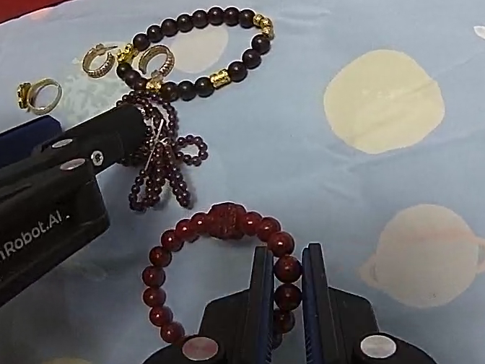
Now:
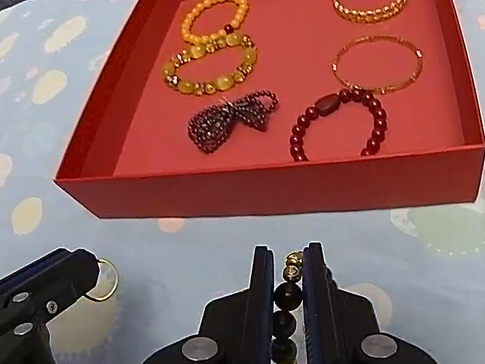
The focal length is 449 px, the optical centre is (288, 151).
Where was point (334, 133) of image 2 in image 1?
out of view
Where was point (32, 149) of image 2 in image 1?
out of view
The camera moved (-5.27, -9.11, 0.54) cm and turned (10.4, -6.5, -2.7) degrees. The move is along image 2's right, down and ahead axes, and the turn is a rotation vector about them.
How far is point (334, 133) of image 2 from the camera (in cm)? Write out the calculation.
Same point in image 1: out of view, so can't triangulate
Depth ≈ 26.9 cm
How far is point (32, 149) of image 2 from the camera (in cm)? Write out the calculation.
Same point in image 1: out of view, so can't triangulate
Depth ≈ 34.8 cm
